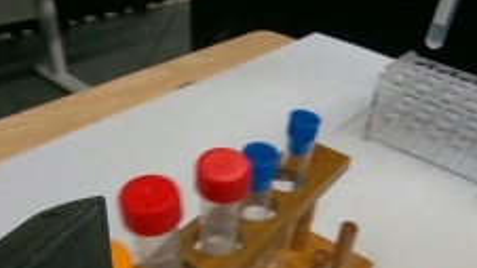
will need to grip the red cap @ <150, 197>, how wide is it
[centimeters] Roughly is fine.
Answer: Around 2 cm.
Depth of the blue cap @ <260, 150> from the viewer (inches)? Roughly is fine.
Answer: Around 8 in.
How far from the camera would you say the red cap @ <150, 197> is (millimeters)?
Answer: Around 151 mm.
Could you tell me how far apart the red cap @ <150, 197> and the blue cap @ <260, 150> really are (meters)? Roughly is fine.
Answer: Around 0.06 m.
